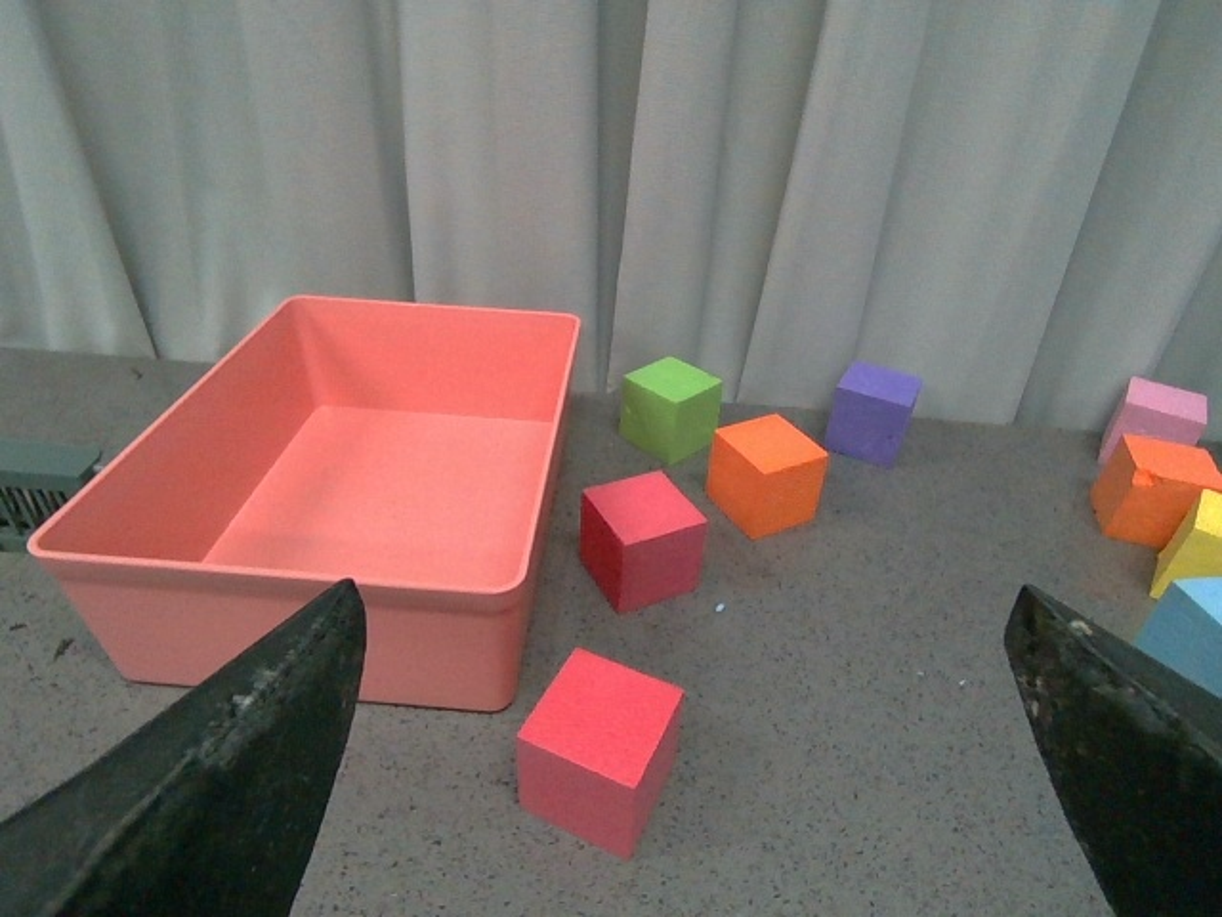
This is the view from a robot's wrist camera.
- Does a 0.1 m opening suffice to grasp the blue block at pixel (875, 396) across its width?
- yes
